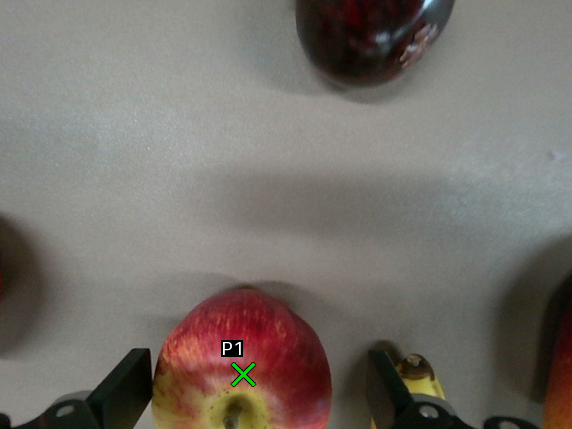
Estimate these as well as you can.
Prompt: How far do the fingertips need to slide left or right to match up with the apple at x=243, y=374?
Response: left: 0.003 m

